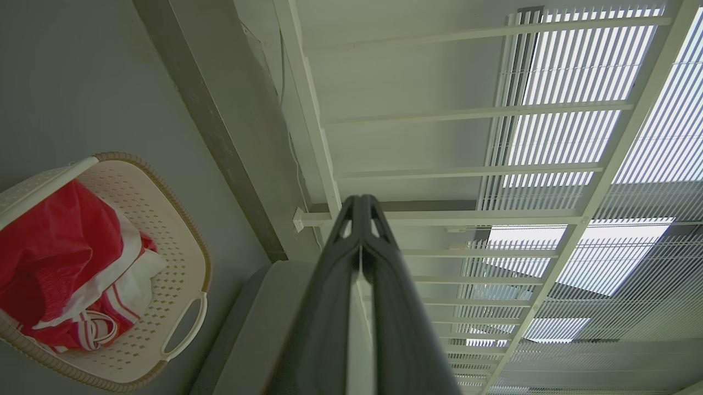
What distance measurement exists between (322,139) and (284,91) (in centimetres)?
30.6

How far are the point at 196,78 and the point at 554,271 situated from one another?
131.1cm

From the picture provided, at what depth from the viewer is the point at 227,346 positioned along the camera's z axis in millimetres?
575

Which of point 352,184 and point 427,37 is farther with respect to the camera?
point 352,184

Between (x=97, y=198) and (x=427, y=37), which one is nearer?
(x=97, y=198)

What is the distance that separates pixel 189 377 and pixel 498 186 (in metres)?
1.094

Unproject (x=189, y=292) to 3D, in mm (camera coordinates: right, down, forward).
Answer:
(-273, 176, 446)

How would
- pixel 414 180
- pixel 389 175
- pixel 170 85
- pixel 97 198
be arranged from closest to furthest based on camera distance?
pixel 97 198, pixel 170 85, pixel 389 175, pixel 414 180

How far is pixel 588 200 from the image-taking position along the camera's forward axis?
31.16 inches

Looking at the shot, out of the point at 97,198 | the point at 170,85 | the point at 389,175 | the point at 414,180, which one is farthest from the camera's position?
the point at 414,180

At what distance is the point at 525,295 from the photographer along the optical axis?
1.243m

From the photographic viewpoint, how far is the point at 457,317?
4.528 feet

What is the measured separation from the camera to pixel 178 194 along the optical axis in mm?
569

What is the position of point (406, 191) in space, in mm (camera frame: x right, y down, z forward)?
(248, 12, 1187)

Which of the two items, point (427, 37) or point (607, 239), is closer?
point (427, 37)

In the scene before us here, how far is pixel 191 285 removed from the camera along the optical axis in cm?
45.3

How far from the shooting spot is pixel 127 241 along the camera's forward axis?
38.5 centimetres

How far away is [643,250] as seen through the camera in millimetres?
1127

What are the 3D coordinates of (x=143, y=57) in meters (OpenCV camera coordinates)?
(-0.392, -0.249, 0.490)

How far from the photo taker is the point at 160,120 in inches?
20.83

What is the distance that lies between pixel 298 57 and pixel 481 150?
75.2cm

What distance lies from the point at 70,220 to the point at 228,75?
45.8 centimetres

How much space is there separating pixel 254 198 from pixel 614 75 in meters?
1.076
